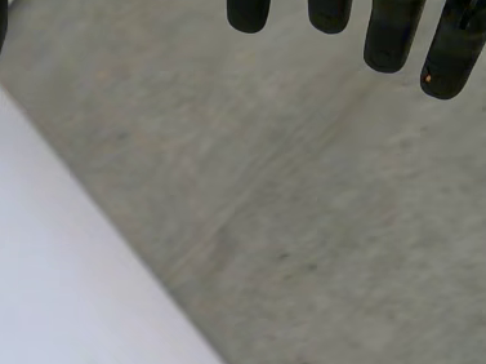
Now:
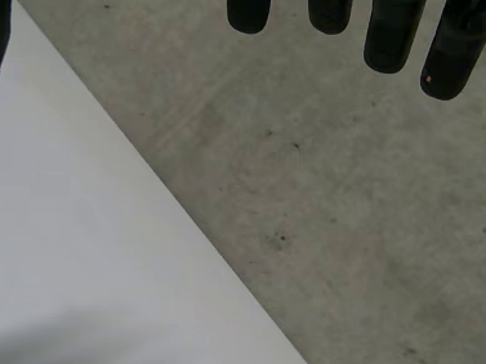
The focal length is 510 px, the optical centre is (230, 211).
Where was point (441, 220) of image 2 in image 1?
[470, 343]
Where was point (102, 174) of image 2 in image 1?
[115, 311]
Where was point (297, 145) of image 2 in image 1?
[313, 267]
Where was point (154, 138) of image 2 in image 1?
[169, 262]
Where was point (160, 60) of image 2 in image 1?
[173, 185]
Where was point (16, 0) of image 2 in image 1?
[37, 132]
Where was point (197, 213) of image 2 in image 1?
[215, 339]
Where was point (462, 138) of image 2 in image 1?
[482, 256]
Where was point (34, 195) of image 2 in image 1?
[42, 350]
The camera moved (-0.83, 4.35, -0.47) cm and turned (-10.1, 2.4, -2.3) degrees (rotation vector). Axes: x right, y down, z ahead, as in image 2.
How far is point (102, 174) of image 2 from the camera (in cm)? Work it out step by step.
Same point in image 1: (115, 311)
Lens distortion: small
Without the rotation = (115, 311) rotated by (10.1, -2.4, 2.3) degrees = (92, 215)
Parallax in y = 215 - 174 = 41 px
Pixels from centre = 215 - 211 = 4 px
Depth = (focal length · move down - pixels from centre · move ahead) / parallax = (510 · 4.35 - 4 · (-0.47)) / 41 = (2218.5 - (-1.88)) / 41 = 2220.38 / 41 = 54.2 cm
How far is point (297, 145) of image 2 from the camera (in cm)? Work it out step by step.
Same point in image 1: (313, 267)
Lens distortion: small
Without the rotation = (313, 267) rotated by (10.1, -2.4, 2.3) degrees = (290, 180)
Parallax in y = 180 - 145 = 35 px
Pixels from centre = 180 - 211 = -31 px
Depth = (focal length · move down - pixels from centre · move ahead) / parallax = (510 · 4.35 - (-31) · (-0.47)) / 35 = (2218.5 - 14.57) / 35 = 2203.93 / 35 = 63.0 cm
